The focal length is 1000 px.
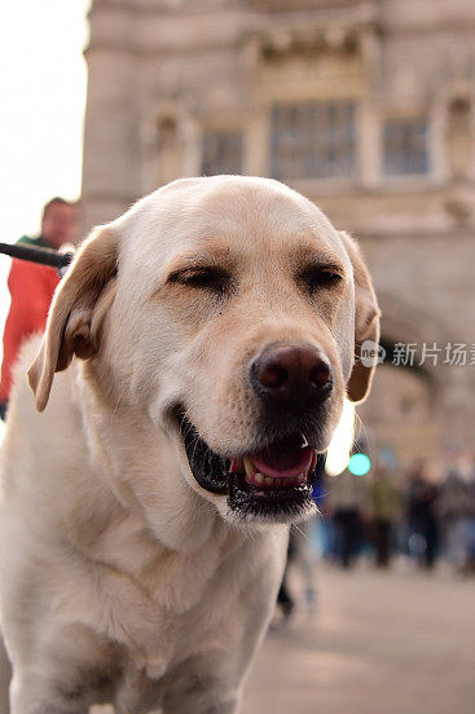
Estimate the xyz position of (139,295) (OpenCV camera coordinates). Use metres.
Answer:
(-0.17, -0.10, 1.68)

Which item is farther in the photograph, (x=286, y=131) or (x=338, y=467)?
(x=286, y=131)

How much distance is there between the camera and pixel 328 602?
942cm

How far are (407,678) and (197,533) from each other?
3.68 metres

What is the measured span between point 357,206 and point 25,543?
21292 millimetres

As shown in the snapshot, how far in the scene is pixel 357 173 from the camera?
22880mm

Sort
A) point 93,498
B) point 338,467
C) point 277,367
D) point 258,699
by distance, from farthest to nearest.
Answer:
point 258,699 > point 338,467 > point 93,498 > point 277,367

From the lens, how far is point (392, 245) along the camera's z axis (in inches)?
879

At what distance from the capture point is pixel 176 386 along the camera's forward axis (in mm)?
1605

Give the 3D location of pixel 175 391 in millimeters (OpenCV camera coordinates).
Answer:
(-100, 55, 1604)

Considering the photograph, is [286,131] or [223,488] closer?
[223,488]

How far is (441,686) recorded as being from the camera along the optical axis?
4837 millimetres

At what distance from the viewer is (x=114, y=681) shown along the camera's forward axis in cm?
176

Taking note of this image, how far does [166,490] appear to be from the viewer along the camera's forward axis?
1689 mm

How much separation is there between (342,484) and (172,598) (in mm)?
12870

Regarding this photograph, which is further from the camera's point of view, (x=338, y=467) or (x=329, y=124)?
(x=329, y=124)

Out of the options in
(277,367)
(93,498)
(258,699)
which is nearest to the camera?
(277,367)

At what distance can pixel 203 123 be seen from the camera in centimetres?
2391

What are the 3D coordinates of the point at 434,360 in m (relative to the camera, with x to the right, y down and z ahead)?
(0.61, 0.01, 3.09)

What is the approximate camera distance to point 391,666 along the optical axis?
542cm

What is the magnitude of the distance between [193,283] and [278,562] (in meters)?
0.62

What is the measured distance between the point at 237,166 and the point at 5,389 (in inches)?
847

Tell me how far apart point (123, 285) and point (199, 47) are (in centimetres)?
2366
